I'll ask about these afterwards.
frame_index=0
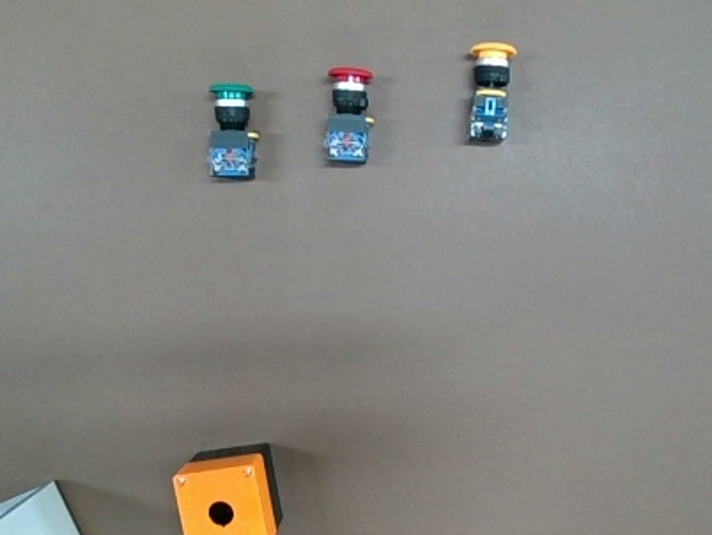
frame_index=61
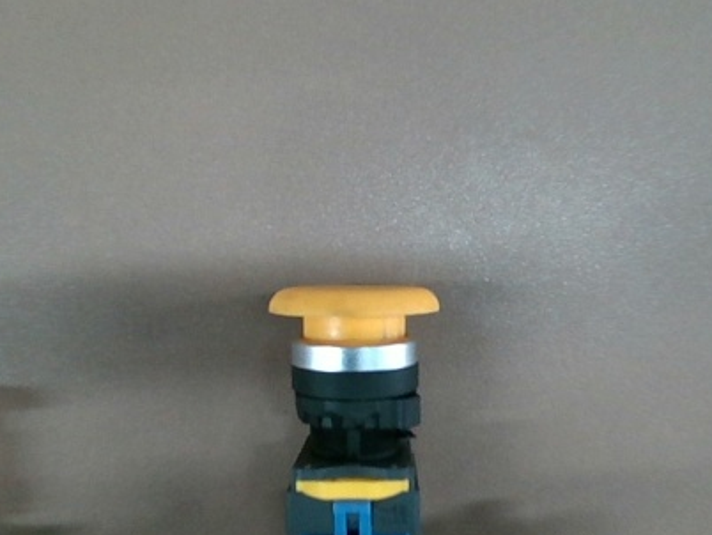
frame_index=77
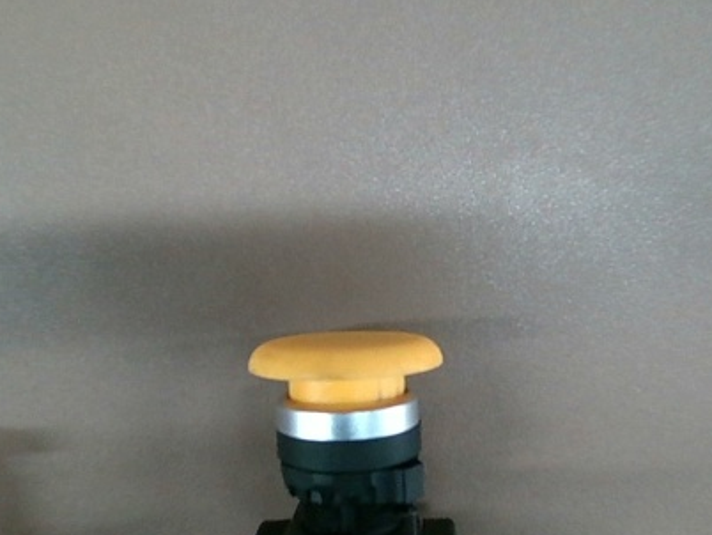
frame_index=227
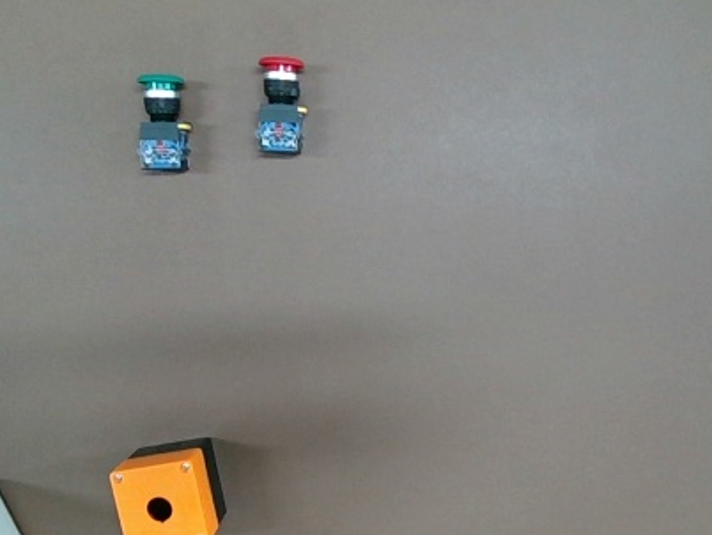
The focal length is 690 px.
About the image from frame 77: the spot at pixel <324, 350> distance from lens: 13.5 cm
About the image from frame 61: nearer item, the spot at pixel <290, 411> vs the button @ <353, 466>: the button @ <353, 466>
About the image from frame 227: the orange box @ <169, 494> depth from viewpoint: 57.8 cm
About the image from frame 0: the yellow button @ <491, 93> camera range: 57.2 cm
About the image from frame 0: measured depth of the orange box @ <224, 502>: 58.0 cm
